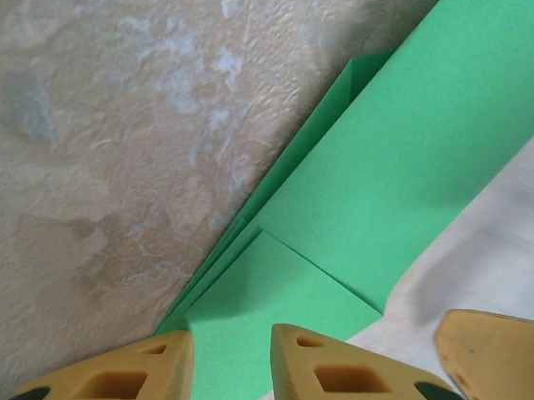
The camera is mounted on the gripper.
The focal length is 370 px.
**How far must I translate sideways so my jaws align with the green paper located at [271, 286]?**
12 mm right.

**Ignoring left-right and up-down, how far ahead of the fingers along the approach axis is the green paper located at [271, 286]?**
13 mm.

